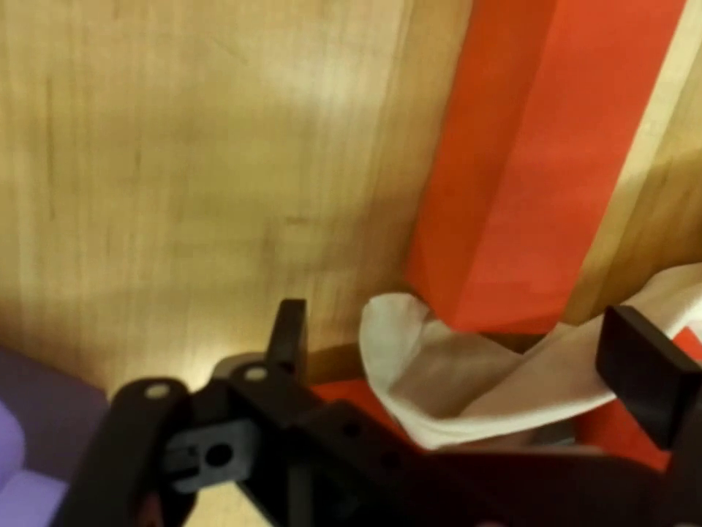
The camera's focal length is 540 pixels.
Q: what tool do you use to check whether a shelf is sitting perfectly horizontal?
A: a spirit level
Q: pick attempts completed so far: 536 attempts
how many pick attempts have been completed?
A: 536 pick attempts have been completed so far.
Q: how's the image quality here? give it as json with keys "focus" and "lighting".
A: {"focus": "soft, a bit blurry", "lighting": "warm, with uneven shadows"}
Q: Of the spot at (588, 340) and the spot at (30, 72), which sits deeper in the scene?
A: the spot at (588, 340)
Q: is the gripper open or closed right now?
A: the gripper is open, with a wide gap between its two black fingers.
Q: Relative to the camera, is the long red block at pixel (546, 176) nearer than the spot at (621, 238)? (yes/no)
A: yes
Q: How far does the camera sit from the white cloth at pixel (466, 372)? [inches] A rough figure will do.
A: about 7 in
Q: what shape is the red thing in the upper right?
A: it's a long, straight-edged block, like a rectangular bar.
Q: Let me check the distance from the long red block at pixel (546, 176) to the spot at (425, 23). [inches] A rough figure will do.
A: about 2 in
